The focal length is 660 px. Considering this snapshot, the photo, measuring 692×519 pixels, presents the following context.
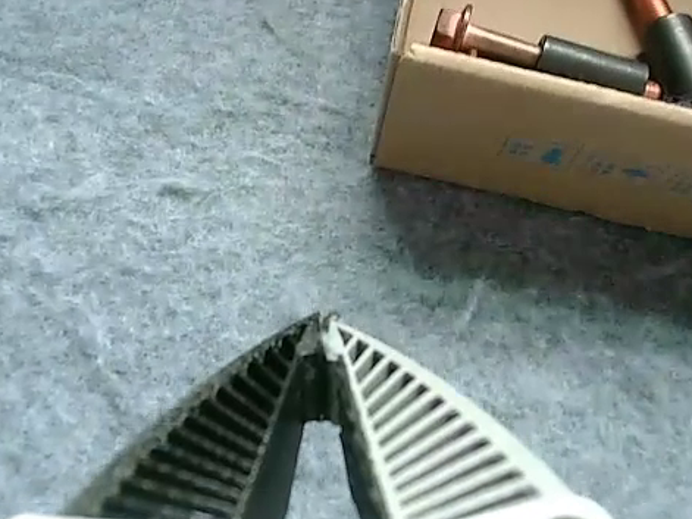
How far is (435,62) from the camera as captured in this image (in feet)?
0.50

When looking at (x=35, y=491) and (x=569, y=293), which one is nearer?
(x=35, y=491)

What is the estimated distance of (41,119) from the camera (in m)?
0.20

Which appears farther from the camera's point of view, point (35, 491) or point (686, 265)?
point (686, 265)

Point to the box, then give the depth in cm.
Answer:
(582,150), 16.9 cm

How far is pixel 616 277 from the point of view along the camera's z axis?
0.19 meters

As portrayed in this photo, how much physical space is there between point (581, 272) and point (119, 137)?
140 millimetres

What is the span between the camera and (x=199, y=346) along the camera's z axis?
6.75 inches

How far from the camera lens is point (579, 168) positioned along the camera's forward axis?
6.93 inches

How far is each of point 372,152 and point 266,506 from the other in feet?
0.39

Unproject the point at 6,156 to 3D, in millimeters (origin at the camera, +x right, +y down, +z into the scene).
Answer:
(-97, -29, 191)

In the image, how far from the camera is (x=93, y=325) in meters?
0.17

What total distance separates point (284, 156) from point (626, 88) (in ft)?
0.35

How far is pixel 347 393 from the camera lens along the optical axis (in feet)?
0.36

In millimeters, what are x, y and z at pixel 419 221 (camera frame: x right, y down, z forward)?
(21, -11, 191)

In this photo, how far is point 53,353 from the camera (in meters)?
0.17

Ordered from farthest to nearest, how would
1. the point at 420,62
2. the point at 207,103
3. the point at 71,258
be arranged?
the point at 207,103
the point at 71,258
the point at 420,62

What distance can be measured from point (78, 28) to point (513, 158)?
5.63 inches
